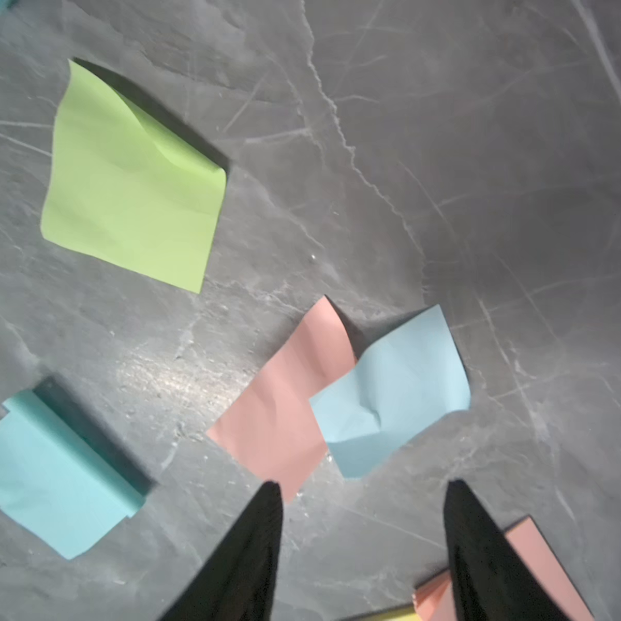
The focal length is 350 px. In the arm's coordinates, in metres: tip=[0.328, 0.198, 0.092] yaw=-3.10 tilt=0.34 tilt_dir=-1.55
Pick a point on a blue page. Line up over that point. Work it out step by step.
Blue page: pixel (405, 384)
Going straight down, the gripper lands at: (354, 405)
Error right in the image ~ 0.024 m
Error up in the image ~ 0.006 m
Image right, in the arm's axes = (cos(yaw), sin(yaw)) = (cos(-3.10), sin(-3.10)) = (-0.999, -0.042)
Image up, in the arm's axes = (-sin(yaw), cos(yaw)) = (0.042, -0.999)
Move = error right * image right + error up * image up = 0.024 * (-0.999, -0.042) + 0.006 * (0.042, -0.999) = (-0.024, -0.007) m
Goal = tip + move = (0.328, 0.198) + (-0.024, -0.007) = (0.304, 0.191) m
Distance to move = sqrt((-0.024)**2 + (-0.007)**2) = 0.025 m
Lined up already (within 0.02 m)? 0.025 >= 0.02, so no
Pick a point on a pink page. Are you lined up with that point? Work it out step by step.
Pink page: pixel (267, 432)
Going straight down, the gripper lands at: (354, 405)
Error right in the image ~ -0.040 m
Error up in the image ~ -0.011 m
Image right, in the arm's axes = (cos(yaw), sin(yaw)) = (cos(-3.10), sin(-3.10)) = (-0.999, -0.042)
Image up, in the arm's axes = (-sin(yaw), cos(yaw)) = (0.042, -0.999)
Move = error right * image right + error up * image up = -0.040 * (-0.999, -0.042) + (-0.011) * (0.042, -0.999) = (0.039, 0.013) m
Goal = tip + move = (0.328, 0.198) + (0.039, 0.013) = (0.367, 0.211) m
Distance to move = sqrt(0.039**2 + 0.013**2) = 0.041 m
Lined up (within 0.02 m)? 0.041 >= 0.02, so no
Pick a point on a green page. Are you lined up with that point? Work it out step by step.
Green page: pixel (136, 192)
Going straight down, the gripper lands at: (354, 405)
Error right in the image ~ -0.100 m
Error up in the image ~ 0.088 m
Image right, in the arm's axes = (cos(yaw), sin(yaw)) = (cos(-3.10), sin(-3.10)) = (-0.999, -0.042)
Image up, in the arm's axes = (-sin(yaw), cos(yaw)) = (0.042, -0.999)
Move = error right * image right + error up * image up = -0.100 * (-0.999, -0.042) + 0.088 * (0.042, -0.999) = (0.104, -0.084) m
Goal = tip + move = (0.328, 0.198) + (0.104, -0.084) = (0.432, 0.114) m
Distance to move = sqrt(0.104**2 + (-0.084)**2) = 0.134 m
Lined up (within 0.02 m)? 0.134 >= 0.02, so no
